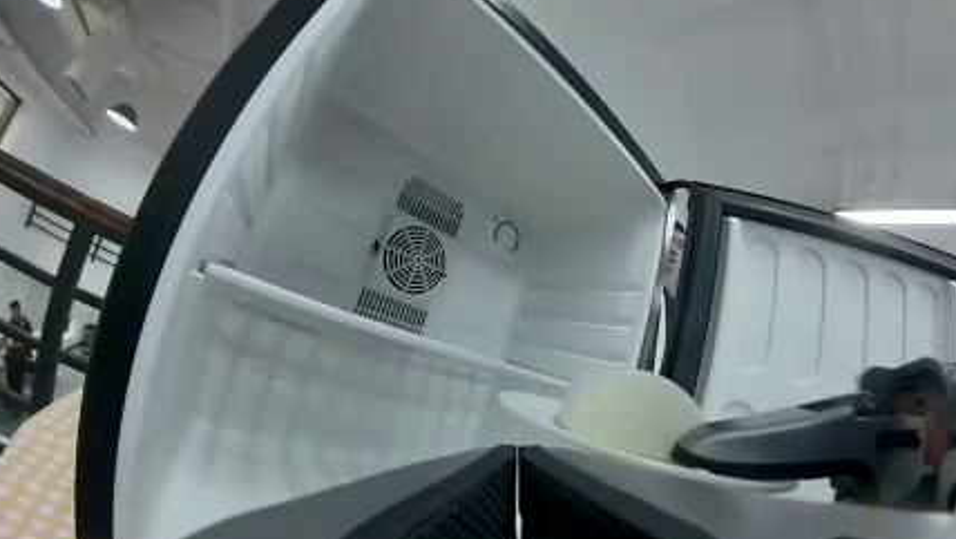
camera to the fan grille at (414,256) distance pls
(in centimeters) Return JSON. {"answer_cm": 39.4}
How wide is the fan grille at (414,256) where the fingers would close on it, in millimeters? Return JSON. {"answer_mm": 77}
